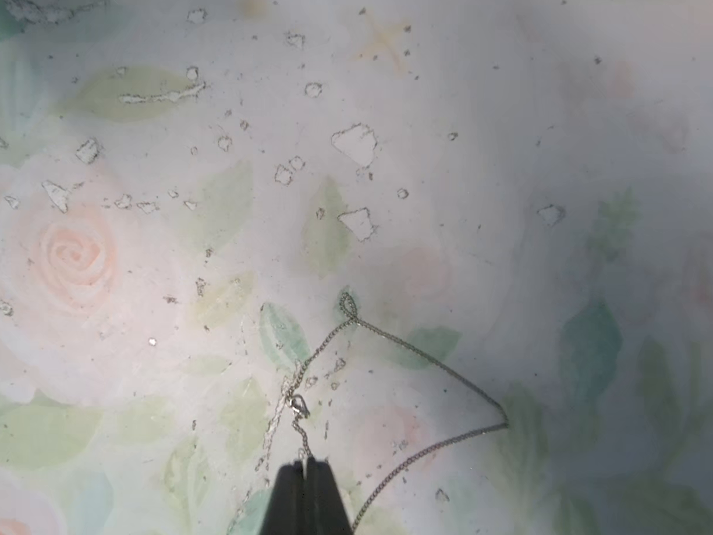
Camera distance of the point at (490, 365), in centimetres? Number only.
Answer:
20.4
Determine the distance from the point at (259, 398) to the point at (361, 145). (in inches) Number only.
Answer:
4.9
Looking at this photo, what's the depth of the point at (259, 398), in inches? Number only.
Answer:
7.2
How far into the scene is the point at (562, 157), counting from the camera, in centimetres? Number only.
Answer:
21.0
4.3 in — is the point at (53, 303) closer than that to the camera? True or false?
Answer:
False.
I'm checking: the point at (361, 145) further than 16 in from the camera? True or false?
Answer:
False.
